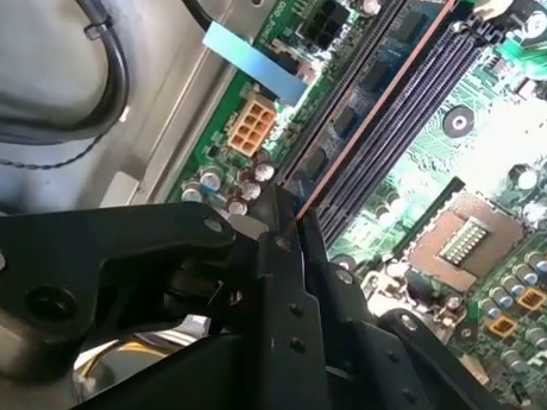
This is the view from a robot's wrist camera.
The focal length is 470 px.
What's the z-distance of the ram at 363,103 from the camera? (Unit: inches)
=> It's about 6.6 in away.
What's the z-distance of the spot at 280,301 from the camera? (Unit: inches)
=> It's about 3.6 in away.
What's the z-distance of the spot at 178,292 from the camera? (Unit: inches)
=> It's about 4.1 in away.
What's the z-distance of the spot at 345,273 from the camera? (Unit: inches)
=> It's about 4.9 in away.
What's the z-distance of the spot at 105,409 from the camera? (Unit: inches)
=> It's about 2.4 in away.
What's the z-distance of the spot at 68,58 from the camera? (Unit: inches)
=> It's about 7.0 in away.
